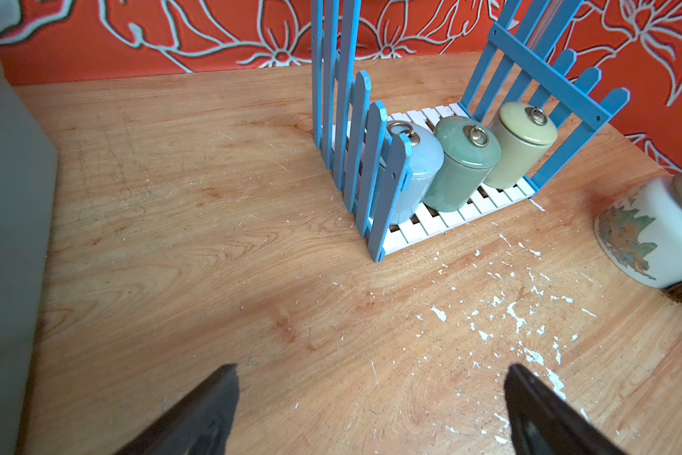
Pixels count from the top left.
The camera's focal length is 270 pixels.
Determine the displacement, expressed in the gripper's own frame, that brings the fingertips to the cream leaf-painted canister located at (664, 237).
right 37.1 cm, down 7.7 cm, forward 22.9 cm
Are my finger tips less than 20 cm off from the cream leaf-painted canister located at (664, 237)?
no
